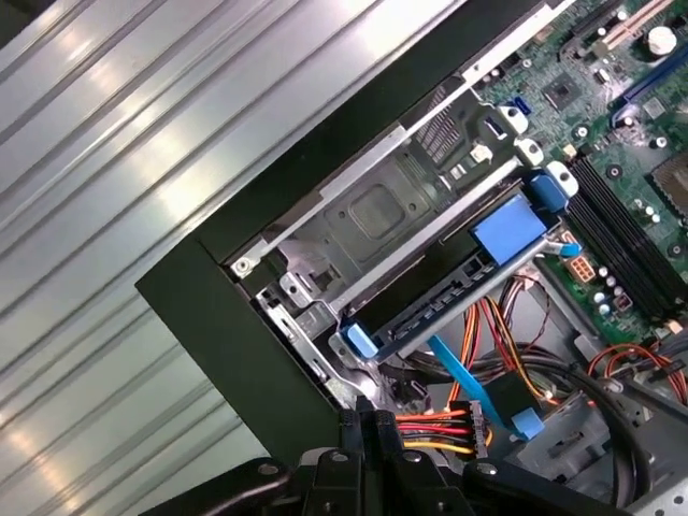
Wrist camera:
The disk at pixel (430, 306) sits 0.20 m from the camera.
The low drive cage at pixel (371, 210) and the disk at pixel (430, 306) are 0.16 m apart.
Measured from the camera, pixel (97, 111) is 0.36 m away.
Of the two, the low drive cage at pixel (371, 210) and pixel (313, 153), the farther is the low drive cage at pixel (371, 210).
